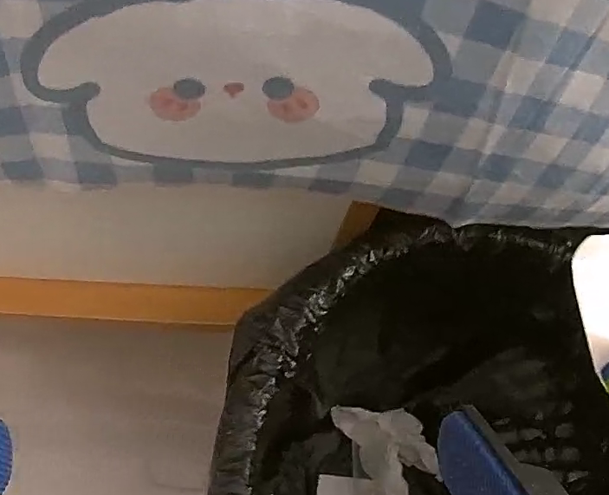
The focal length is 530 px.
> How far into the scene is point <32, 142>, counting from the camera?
roughly 16.5 cm
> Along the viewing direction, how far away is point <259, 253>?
roughly 30.0 cm
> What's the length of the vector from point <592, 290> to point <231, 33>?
roughly 16.4 cm
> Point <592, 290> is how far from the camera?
roughly 19.3 cm
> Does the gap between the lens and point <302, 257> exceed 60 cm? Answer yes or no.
no
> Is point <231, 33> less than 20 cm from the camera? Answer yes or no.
yes
